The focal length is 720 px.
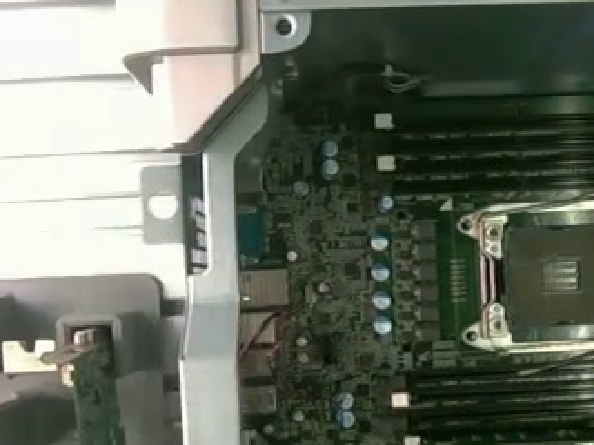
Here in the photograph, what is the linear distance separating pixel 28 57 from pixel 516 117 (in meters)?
0.25

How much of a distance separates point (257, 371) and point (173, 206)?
0.331 ft

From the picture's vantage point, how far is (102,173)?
1.266ft

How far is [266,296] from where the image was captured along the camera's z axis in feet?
1.08

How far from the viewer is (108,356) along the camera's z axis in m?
0.33

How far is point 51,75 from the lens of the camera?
0.39 metres

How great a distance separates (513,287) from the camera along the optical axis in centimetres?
35.2

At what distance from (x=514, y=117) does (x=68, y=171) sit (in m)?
0.23

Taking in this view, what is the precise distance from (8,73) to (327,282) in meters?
0.20

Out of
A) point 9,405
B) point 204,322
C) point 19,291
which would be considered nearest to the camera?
point 204,322

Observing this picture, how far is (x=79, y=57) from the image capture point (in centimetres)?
39.0

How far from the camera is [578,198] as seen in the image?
0.35 meters

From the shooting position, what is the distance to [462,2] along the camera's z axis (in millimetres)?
219

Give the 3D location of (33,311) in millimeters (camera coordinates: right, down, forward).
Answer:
(-136, 47, 376)

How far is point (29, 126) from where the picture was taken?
1.276 ft

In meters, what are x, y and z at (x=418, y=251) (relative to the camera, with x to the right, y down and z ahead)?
(0.061, 0.015, 0.353)

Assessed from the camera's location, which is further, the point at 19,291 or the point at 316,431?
the point at 19,291

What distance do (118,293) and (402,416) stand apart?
159 millimetres

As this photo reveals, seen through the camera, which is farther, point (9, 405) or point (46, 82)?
point (46, 82)

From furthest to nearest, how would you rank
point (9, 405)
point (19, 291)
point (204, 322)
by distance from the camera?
point (19, 291)
point (9, 405)
point (204, 322)

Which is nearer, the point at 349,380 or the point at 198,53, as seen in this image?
the point at 198,53

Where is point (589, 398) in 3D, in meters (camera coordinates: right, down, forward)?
(0.148, 0.089, 0.345)

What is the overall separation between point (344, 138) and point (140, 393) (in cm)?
16.7
